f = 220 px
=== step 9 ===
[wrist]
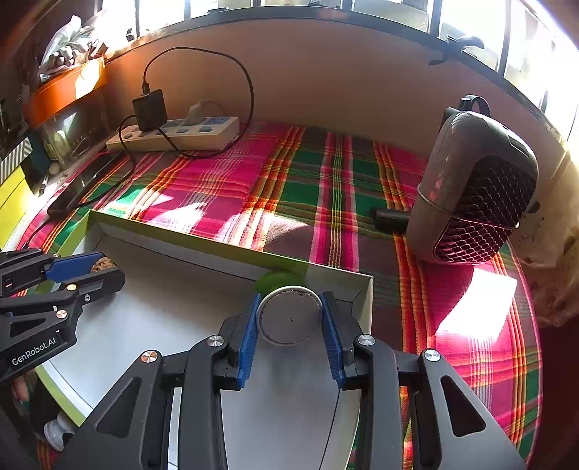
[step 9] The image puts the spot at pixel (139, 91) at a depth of 31.9 centimetres.
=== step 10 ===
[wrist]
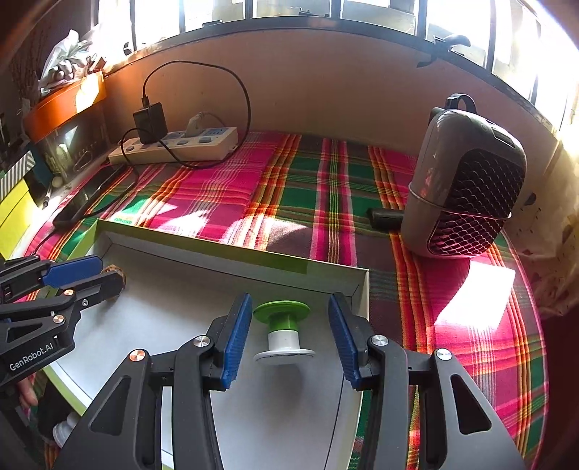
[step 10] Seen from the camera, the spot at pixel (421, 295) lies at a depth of 15.5 centimetres.
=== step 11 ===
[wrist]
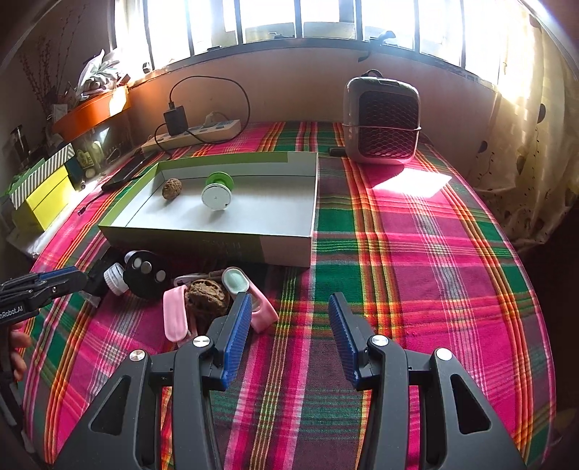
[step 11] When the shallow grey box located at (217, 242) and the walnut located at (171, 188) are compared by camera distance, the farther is the walnut.
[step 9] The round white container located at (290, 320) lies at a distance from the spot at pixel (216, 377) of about 4.8 centimetres.
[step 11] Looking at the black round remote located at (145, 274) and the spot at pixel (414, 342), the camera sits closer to the spot at pixel (414, 342).
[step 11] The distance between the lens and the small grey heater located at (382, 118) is 24.6 centimetres.
